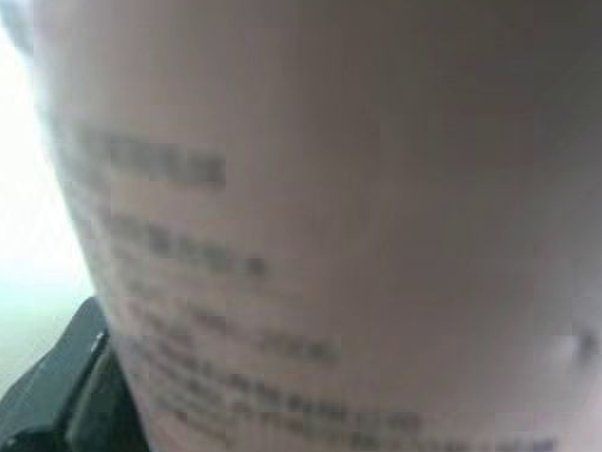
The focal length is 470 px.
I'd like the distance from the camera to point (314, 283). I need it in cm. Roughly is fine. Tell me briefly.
Looking through the camera, point (314, 283) is about 5 cm away.
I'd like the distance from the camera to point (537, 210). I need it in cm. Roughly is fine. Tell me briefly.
Looking through the camera, point (537, 210) is about 4 cm away.
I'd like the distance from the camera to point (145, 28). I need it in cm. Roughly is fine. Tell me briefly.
Looking through the camera, point (145, 28) is about 4 cm away.
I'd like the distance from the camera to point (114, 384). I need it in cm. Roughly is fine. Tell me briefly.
Looking through the camera, point (114, 384) is about 6 cm away.
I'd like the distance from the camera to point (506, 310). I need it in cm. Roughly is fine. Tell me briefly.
Looking through the camera, point (506, 310) is about 4 cm away.
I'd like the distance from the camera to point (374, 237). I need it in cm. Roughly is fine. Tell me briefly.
Looking through the camera, point (374, 237) is about 4 cm away.
